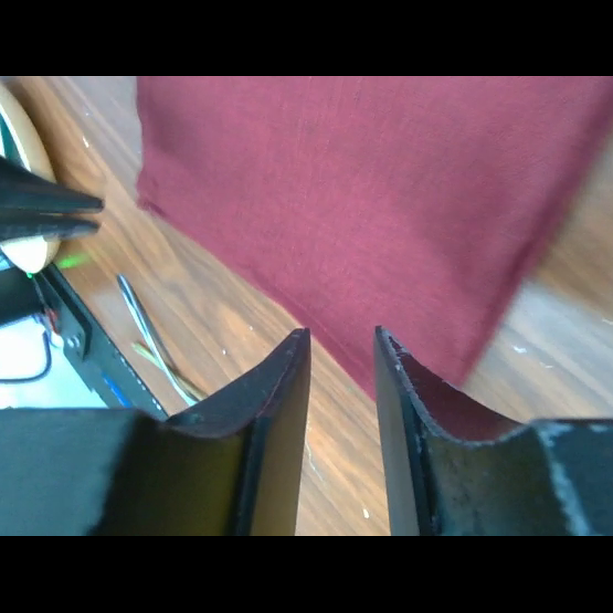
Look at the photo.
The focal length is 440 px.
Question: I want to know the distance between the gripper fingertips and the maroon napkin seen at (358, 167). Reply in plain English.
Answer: From the end effector fingertips to the maroon napkin seen at (358, 167) it is 8.7 centimeters.

